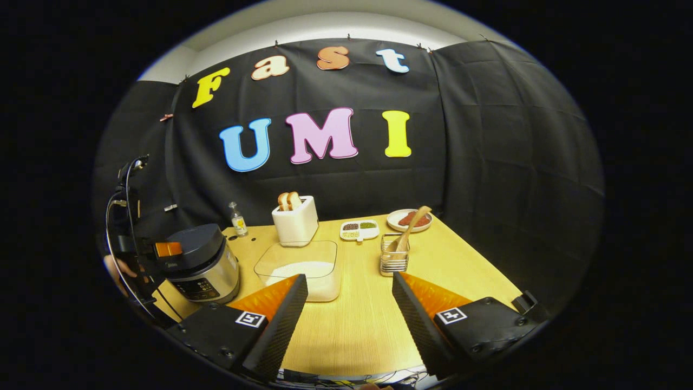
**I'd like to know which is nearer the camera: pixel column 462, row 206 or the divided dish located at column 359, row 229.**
the divided dish located at column 359, row 229

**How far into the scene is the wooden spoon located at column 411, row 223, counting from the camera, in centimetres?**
45.6 cm

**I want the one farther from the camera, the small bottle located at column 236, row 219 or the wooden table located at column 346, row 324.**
the small bottle

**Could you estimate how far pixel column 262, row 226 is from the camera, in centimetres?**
88.1 cm

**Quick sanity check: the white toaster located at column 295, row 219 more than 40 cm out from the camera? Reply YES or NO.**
YES

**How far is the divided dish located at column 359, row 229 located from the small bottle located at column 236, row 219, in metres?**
0.601 m

